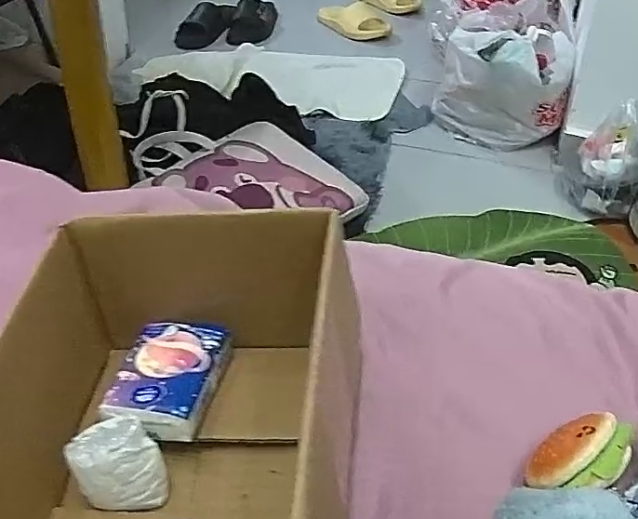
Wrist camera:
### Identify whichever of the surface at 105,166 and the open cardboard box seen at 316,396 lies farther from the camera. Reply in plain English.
From the camera's viewpoint, the farther of the surface at 105,166 and the open cardboard box seen at 316,396 is the surface at 105,166.

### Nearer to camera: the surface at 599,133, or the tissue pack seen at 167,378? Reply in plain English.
For the surface at 599,133 versus the tissue pack seen at 167,378, closer to the camera is the tissue pack seen at 167,378.

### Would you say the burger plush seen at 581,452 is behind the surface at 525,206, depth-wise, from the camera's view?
no

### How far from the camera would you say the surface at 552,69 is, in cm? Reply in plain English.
The depth of the surface at 552,69 is 126.6 centimetres.

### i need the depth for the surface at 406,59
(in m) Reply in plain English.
The z-distance from the camera to the surface at 406,59 is 1.695 metres.

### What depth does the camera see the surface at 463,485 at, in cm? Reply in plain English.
Seen from the camera, the surface at 463,485 lies at a depth of 32.9 centimetres.

